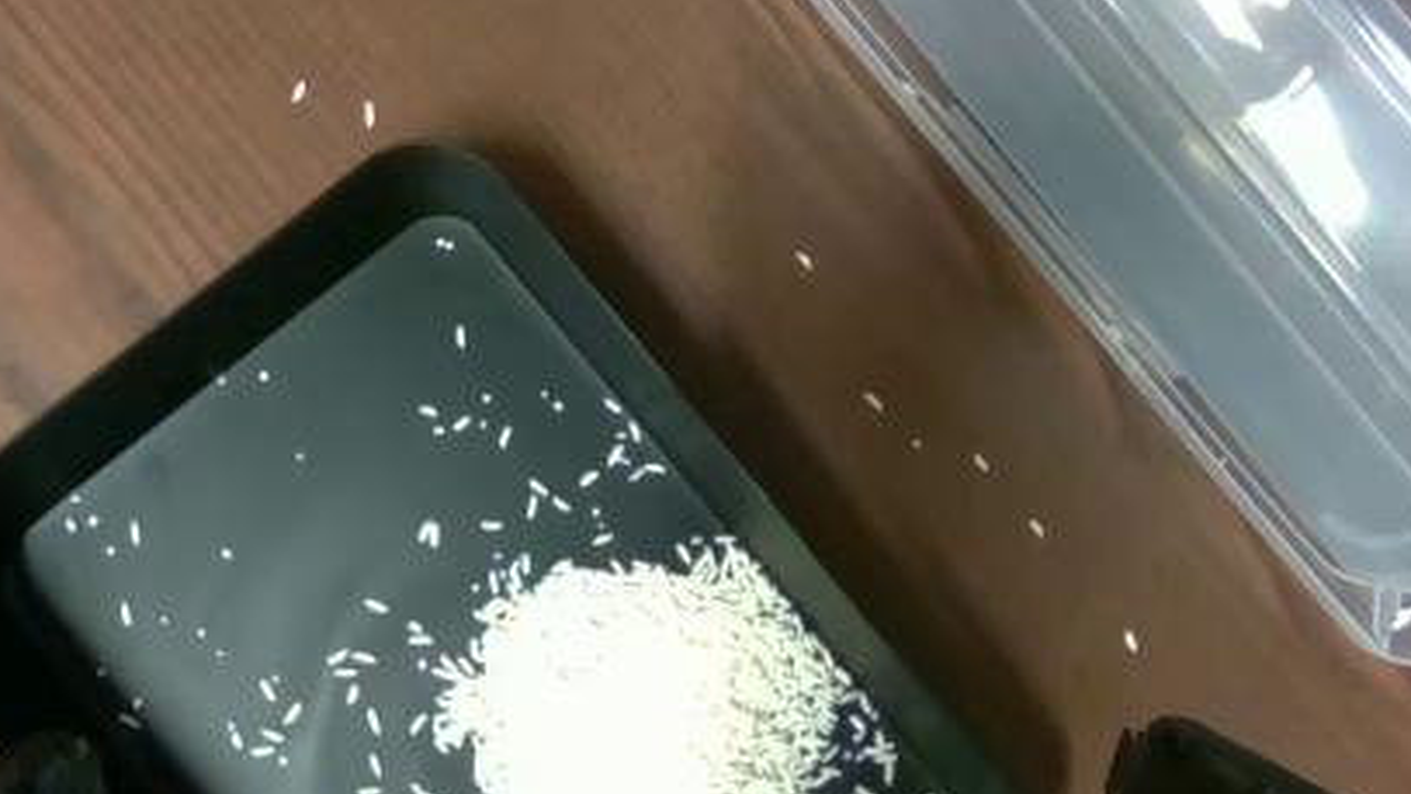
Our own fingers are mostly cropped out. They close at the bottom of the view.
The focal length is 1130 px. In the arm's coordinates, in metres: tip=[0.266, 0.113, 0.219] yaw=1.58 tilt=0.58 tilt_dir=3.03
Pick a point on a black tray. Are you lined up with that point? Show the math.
Black tray: pixel (8, 622)
Going straight down, the gripper lands at: (536, 596)
Gap right in the image ≈ -0.146 m
Gap up in the image ≈ -0.008 m
Image right, in the arm's axes = (cos(yaw), sin(yaw)) = (cos(1.58), sin(1.58)) = (-0.009, 1.000)
Image up, in the arm's axes = (-sin(yaw), cos(yaw)) = (-1.000, -0.009)
Move = gap right * image right + gap up * image up = -0.146 * (-0.009, 1.000) + (-0.008) * (-1.000, -0.009) = (0.009, -0.146) m
New position = tip + move = (0.266, 0.113) + (0.009, -0.146) = (0.275, -0.033) m
Length of the move = sqrt(0.009^2 + (-0.146)^2) = 0.146 m
Lined up (within 0.02 m)? 0.146 >= 0.02, so no
